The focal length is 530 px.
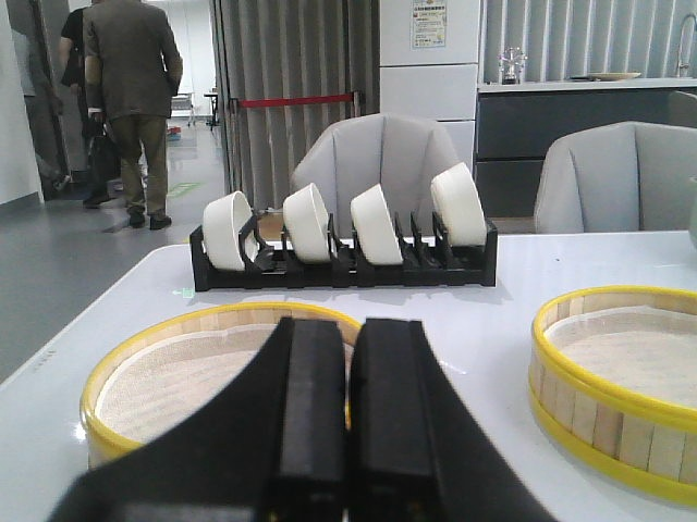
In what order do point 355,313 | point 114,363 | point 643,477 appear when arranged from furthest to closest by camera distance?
point 355,313, point 114,363, point 643,477

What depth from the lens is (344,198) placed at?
1583 millimetres

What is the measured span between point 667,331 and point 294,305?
1.163 ft

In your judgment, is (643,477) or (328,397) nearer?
(328,397)

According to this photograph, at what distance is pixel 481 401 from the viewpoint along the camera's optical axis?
46.4 cm

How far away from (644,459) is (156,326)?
392 mm

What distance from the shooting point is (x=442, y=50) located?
315.4cm

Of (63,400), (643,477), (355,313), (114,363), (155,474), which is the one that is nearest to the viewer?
(155,474)

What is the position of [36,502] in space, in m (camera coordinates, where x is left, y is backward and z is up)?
(0.214, -0.366, -0.182)

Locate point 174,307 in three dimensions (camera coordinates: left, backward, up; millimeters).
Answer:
(221, -678, -89)

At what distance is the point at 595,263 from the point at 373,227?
0.345 m

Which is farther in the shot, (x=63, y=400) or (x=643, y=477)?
(x=63, y=400)

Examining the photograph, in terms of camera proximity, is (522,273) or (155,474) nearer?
(155,474)

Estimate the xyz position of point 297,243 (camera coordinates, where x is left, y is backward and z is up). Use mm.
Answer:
(69, -717, -8)

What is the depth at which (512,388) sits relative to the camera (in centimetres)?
48.1

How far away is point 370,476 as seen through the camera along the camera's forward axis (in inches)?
2.83

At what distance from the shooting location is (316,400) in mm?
85

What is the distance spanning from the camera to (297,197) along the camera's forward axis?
0.736 m

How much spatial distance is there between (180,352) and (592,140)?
95.1cm

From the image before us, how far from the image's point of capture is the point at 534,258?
821mm

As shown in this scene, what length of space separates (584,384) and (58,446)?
15.85 inches

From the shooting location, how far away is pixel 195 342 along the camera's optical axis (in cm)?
50.1

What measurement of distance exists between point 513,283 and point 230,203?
39.8cm
